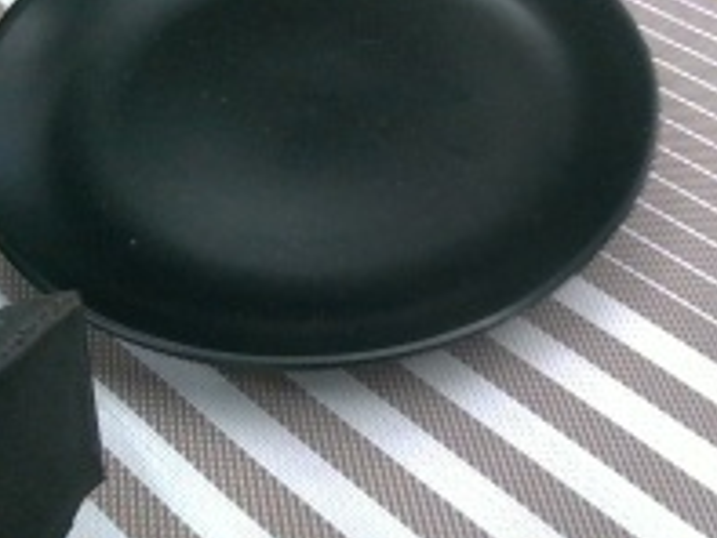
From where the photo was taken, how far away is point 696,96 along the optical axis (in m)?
0.28

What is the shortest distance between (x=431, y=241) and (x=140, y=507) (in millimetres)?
106

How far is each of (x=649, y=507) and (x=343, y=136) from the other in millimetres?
143

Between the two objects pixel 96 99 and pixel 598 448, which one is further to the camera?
pixel 96 99

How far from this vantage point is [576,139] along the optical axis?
9.60 inches

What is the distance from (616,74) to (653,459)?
0.12 metres

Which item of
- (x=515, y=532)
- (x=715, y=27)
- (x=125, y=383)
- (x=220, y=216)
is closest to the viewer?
(x=515, y=532)

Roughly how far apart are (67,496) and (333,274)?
0.15 meters

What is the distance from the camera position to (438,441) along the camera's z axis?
206 mm

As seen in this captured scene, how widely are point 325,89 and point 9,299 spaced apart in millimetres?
119

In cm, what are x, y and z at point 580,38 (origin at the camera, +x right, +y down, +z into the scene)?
(7.6, -7.8, 26.4)

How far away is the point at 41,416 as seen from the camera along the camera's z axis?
7.6 cm

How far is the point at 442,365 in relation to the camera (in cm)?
21.8

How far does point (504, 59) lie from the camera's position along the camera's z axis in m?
0.27

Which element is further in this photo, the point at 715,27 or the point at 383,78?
the point at 715,27

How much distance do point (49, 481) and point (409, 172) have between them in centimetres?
18.3

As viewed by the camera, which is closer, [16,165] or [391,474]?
[391,474]

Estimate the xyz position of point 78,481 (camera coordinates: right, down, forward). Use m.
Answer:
(-0.028, 0.022, 0.082)

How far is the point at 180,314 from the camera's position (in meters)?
0.21

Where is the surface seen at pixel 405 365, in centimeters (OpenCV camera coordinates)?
(1.3, 2.7, 21.9)

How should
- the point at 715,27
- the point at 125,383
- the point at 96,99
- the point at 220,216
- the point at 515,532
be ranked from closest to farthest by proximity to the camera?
the point at 515,532
the point at 125,383
the point at 220,216
the point at 96,99
the point at 715,27

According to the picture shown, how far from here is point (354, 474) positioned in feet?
0.66

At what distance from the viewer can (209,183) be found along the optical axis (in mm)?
248
